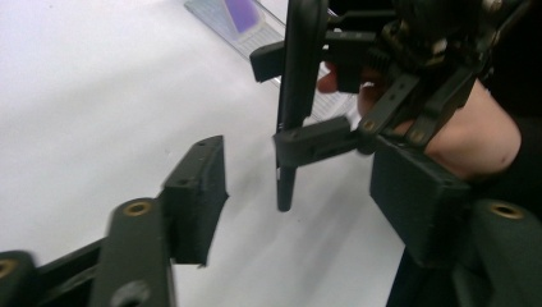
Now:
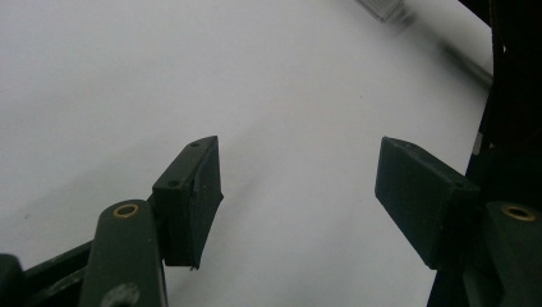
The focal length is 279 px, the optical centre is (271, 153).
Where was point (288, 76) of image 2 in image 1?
[229, 214]
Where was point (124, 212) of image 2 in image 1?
on the gripper
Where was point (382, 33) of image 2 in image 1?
hidden
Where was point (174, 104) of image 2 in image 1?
hidden
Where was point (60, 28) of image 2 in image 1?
[18, 214]
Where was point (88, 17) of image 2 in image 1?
[45, 193]
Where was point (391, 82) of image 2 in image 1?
[330, 195]
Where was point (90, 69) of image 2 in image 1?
[44, 253]
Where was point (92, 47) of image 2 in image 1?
[47, 228]
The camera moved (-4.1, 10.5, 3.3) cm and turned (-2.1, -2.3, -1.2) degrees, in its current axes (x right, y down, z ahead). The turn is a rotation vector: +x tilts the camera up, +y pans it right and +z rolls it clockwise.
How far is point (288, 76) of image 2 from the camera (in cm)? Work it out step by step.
Match in image 1: (229, 214)
Lens distortion: small
Corrected for the turn = (229, 214) rotated by (2.1, 2.3, 1.2) degrees = (240, 202)
Shift in y = 202 - 76 = 126 px
Pixels from centre = 202 - 153 = 49 px
Depth = (focal length * move down - pixels from centre * move ahead) / shift = (279 * 10.5 - 49 * 3.3) / 126 = (2929.5 - 161.7) / 126 = 2767.8 / 126 = 22.0 cm
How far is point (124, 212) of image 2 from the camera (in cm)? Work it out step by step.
Match in image 1: it moves with the camera, so can't triangulate
Depth by eye: about 7.2 cm
